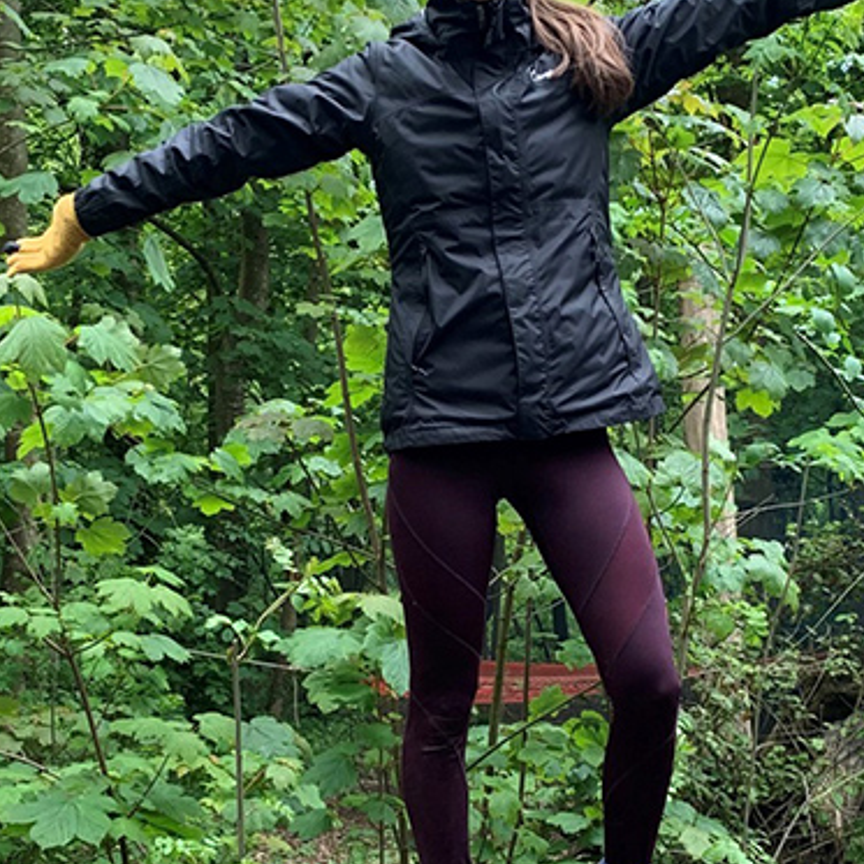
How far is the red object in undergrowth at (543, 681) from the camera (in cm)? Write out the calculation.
Edges: (477, 682), (599, 682)
True span ≈ 37.8 cm
Span in pixels = 599 - 477 = 122 px
Focal length ≈ 1340 px
Distance from the camera = focal length × true span / span in pixels = 1340 × 37.8 / 122 = 415.2 cm
